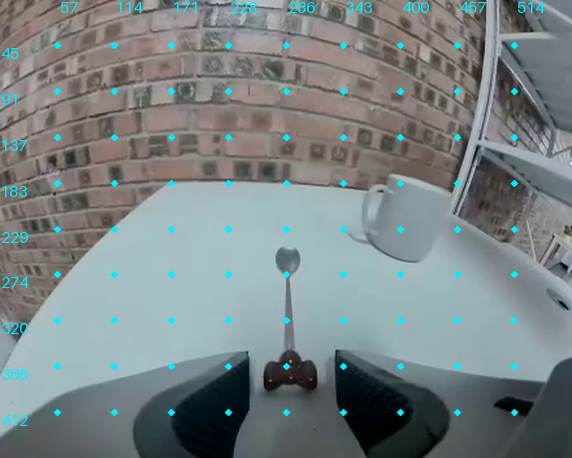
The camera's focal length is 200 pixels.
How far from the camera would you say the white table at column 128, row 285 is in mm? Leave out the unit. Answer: 152
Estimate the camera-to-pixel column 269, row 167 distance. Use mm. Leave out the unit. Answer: 494
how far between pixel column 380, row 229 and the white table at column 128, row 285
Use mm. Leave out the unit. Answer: 290
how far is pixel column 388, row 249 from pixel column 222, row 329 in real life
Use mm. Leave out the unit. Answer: 214
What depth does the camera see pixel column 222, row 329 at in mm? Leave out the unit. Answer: 128
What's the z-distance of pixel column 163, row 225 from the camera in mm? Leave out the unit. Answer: 260
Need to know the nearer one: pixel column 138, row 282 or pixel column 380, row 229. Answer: pixel column 138, row 282
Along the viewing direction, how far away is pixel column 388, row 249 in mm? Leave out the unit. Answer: 236
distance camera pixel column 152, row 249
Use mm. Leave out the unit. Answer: 207
